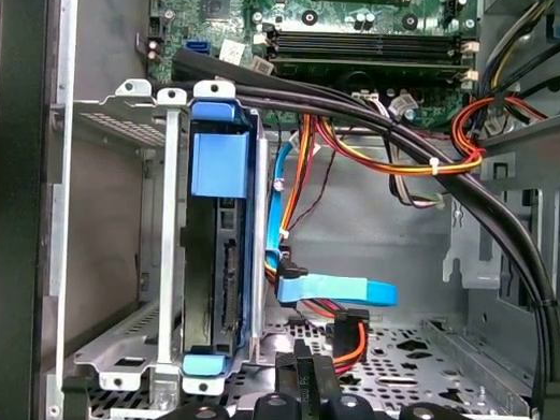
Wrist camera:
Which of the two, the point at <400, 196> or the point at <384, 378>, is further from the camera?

point at <400, 196>

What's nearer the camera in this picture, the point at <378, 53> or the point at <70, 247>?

point at <70, 247>

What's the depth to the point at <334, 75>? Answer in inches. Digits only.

11.6

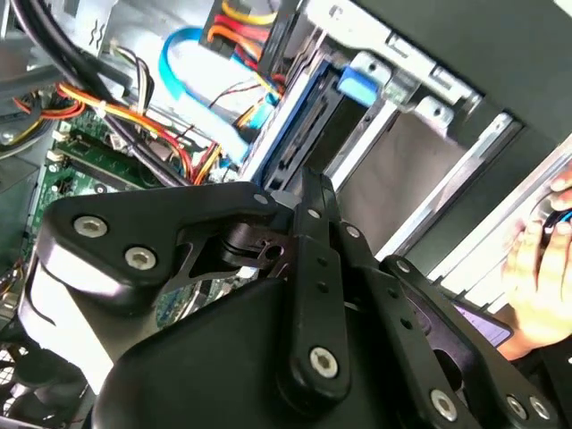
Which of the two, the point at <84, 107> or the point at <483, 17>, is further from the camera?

point at <84, 107>

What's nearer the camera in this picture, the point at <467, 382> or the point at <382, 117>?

point at <467, 382>

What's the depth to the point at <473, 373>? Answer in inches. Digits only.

3.6

